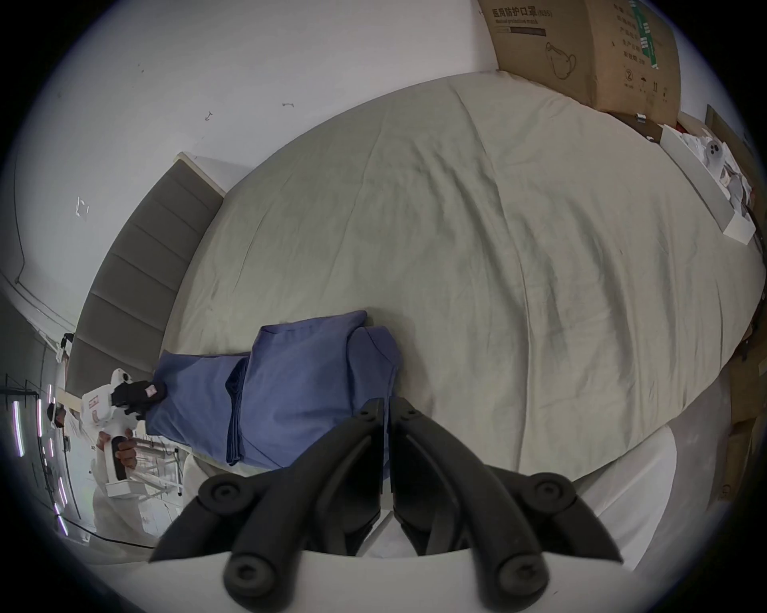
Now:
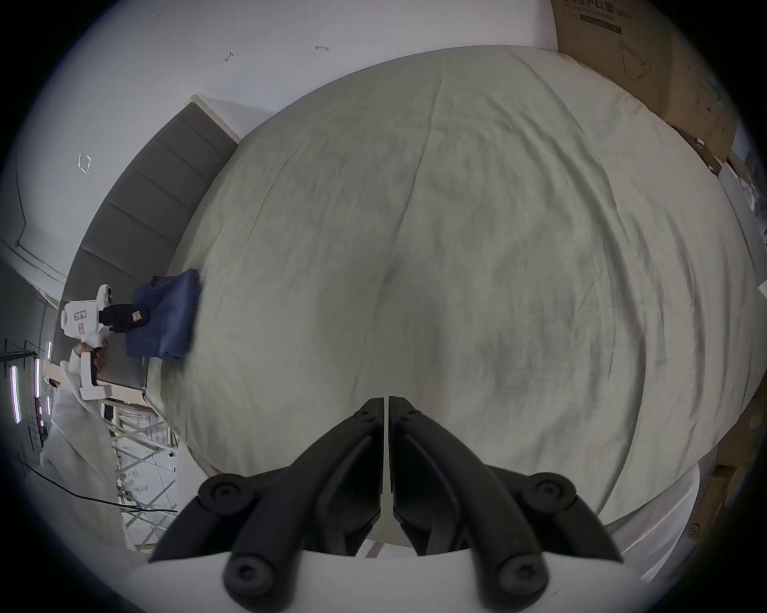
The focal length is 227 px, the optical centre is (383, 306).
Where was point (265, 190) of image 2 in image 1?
[247, 245]
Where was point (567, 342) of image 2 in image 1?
[445, 330]
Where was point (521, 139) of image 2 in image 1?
[428, 177]
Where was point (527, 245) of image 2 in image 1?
[416, 265]
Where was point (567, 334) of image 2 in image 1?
[445, 324]
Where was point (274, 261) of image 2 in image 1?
[255, 301]
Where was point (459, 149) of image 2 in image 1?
[379, 199]
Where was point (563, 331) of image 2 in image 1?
[441, 322]
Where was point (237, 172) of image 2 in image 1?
[225, 227]
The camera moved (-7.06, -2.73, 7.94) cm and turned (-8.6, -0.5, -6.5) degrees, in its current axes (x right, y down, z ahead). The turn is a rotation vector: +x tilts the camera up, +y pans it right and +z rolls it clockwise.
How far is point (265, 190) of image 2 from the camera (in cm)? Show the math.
In image 1: (247, 245)
Lens distortion: too large to triangulate
Estimated depth ≈ 34.6 cm
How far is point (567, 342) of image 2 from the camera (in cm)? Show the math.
In image 1: (445, 330)
Lens distortion: too large to triangulate
Estimated depth ≈ 12.3 cm
